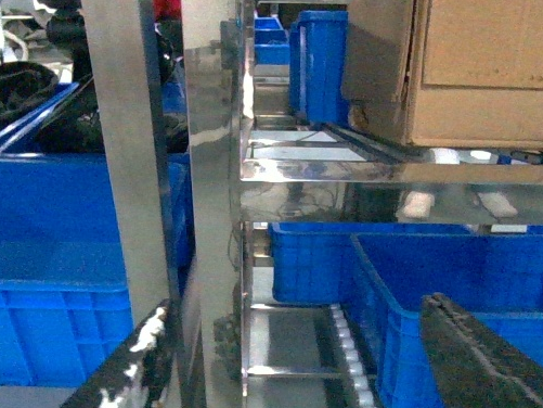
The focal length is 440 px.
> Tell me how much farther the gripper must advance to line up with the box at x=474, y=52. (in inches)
12.2 inches
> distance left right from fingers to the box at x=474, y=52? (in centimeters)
17.1 centimeters to the right
